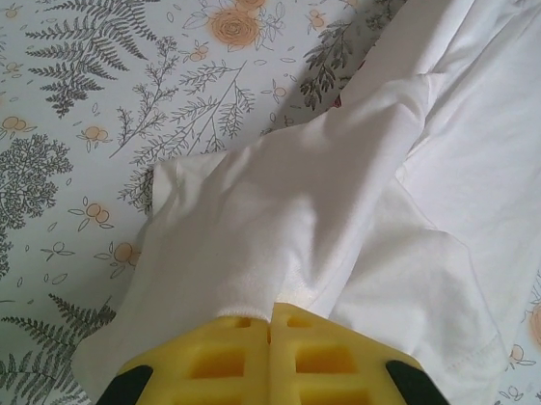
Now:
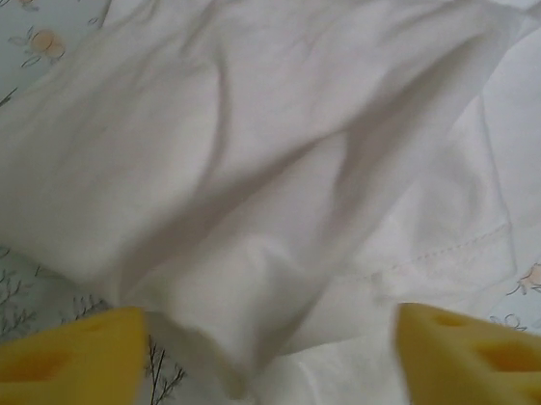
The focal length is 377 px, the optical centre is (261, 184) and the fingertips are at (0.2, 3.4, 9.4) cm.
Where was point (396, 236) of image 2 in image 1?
[430, 354]
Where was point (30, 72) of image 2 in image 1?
[119, 281]
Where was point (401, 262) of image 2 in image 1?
[439, 373]
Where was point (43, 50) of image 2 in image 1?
[126, 260]
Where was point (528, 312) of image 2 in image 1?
[520, 382]
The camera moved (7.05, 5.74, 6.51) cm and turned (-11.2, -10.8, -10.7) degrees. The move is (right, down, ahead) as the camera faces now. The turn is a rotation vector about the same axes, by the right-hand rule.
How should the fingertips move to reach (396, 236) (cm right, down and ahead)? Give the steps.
Match in image 1: (430, 354)
Lens distortion: small
Corrected for the turn = (430, 354) rotated by (11.2, 10.8, 10.7) degrees = (476, 318)
Shift in y = 318 − 236 = 82 px
Pixels from centre = 318 − 184 = 134 px
Depth = (focal length × move down − pixels from centre × move ahead) ÷ shift = (377 × 5.74 − 134 × 6.51) ÷ 82 = (2163.98 − 872.34) ÷ 82 = 1291.64 ÷ 82 = 15.8 cm
Right of the camera = (x − centre x) × depth ÷ focal length = (396 − 261) × 15.8 ÷ 377 = 5.7 cm
Down from the camera = (y − centre y) × depth ÷ focal length = (236 − 184) × 15.8 ÷ 377 = 2.2 cm
From the fingertips = (right, down, depth) − fingertips = (5.7, 2.2, 15.8) − (0.2, 3.4, 9.4) = (5.5, -1.2, 6.4) cm
Between the fingers? no
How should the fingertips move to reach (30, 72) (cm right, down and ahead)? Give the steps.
Match in image 1: (119, 281)
Lens distortion: small
Corrected for the turn = (119, 281) rotated by (11.2, 10.8, 10.7) degrees = (190, 183)
Shift in x = 190 − 30 = 160 px
Pixels from centre = 190 − 261 = -71 px
Depth = (focal length × move right − pixels from centre × move ahead) ÷ shift = (377 × 7.05 − (-71) × 6.51) ÷ 160 = (2657.85 − (-462.21)) ÷ 160 = 3120.06 ÷ 160 = 19.5 cm
Right of the camera ≈ -12.1 cm
Down from the camera ≈ -5.9 cm
From the fingertips = (right, down, depth) − fingertips = (-12.1, -5.9, 19.5) − (0.2, 3.4, 9.4) = (-12.3, -9.3, 10.1) cm
Between the fingers? no
